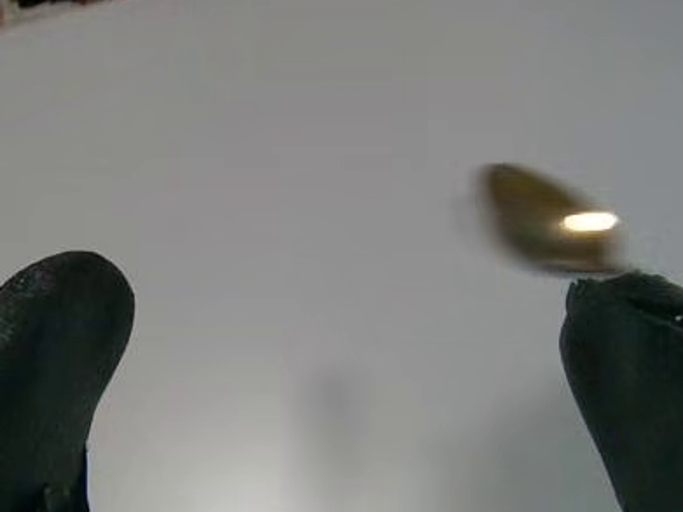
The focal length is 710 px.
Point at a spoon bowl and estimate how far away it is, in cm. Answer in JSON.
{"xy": [542, 210], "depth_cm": 23.9}
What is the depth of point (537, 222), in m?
0.238
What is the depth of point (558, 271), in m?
0.247
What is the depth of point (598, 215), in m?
0.237
